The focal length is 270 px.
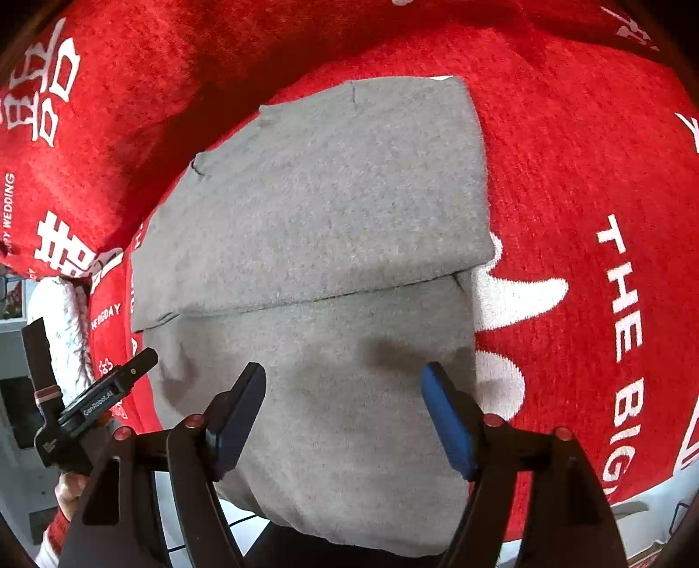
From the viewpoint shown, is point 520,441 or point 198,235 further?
point 198,235

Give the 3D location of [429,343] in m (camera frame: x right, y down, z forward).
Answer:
(0.049, 0.027, 0.152)

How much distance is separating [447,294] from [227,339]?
189mm

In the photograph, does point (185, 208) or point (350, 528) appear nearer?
point (350, 528)

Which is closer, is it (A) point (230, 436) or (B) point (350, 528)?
(A) point (230, 436)

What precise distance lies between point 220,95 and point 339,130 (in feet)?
0.480

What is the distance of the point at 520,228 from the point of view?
5.51 inches

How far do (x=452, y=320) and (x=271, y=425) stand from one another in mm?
166

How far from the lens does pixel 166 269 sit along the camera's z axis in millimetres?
282

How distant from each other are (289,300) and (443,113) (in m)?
0.174

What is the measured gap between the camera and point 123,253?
1.628 ft

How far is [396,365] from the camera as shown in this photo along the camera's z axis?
161 millimetres

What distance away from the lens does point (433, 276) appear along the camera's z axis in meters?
0.149

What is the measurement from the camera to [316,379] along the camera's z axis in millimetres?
186

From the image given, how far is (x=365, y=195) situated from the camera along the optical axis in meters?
0.171

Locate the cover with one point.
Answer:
[568,175]

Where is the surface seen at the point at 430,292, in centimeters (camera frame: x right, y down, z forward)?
(5.0, -0.3, 15.3)

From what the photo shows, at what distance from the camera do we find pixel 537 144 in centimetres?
13.6
